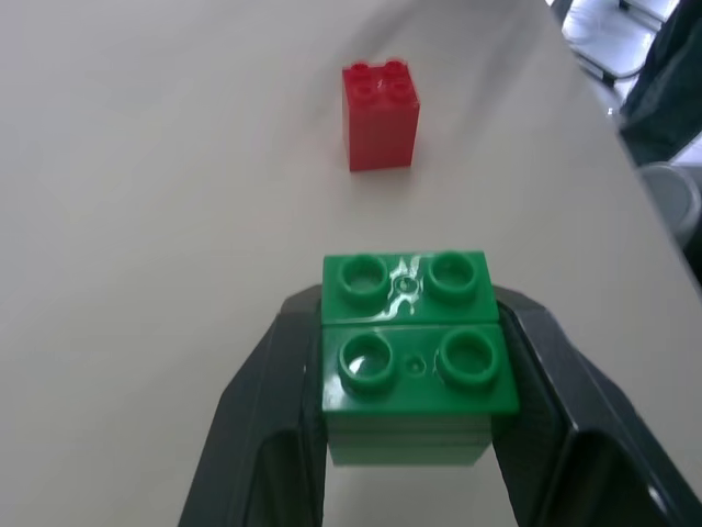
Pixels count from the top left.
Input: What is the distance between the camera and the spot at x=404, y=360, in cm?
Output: Its depth is about 7.4 centimetres.
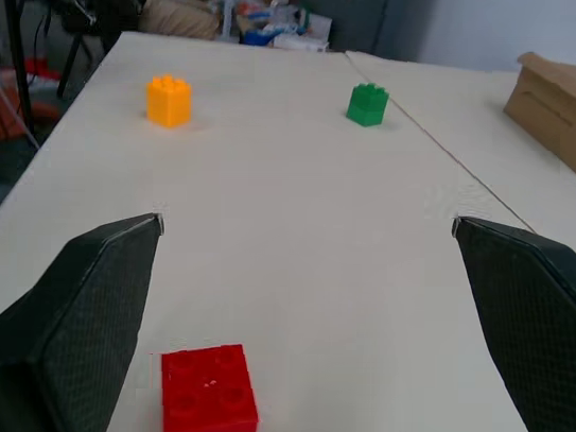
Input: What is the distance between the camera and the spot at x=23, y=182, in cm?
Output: Its depth is about 28.0 centimetres.
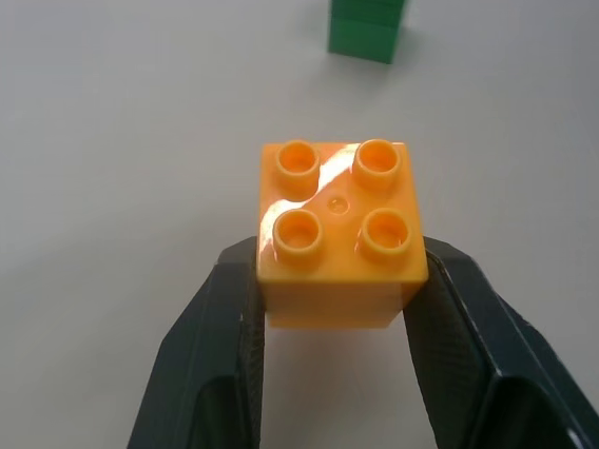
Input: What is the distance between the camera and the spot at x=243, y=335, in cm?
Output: Its depth is about 6.5 centimetres.
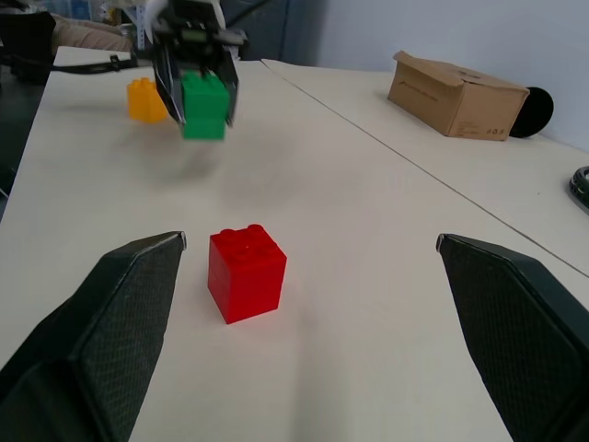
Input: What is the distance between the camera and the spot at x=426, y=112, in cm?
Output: Its depth is about 58.9 centimetres.
